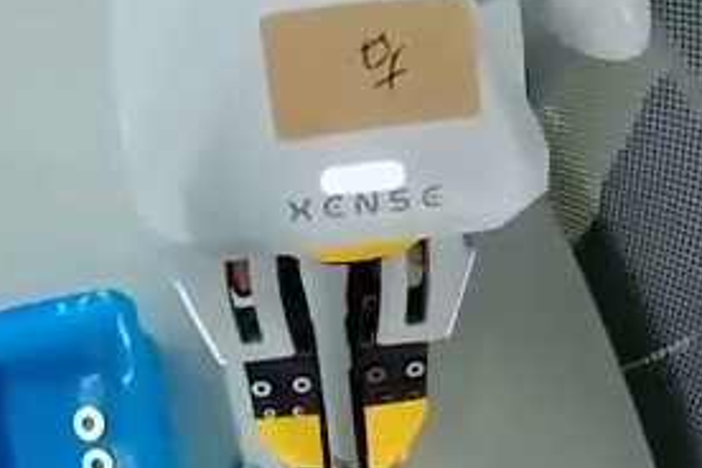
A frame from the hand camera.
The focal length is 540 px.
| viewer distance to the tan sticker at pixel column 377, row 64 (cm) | 6.2 |
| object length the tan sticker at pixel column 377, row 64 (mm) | 26 |
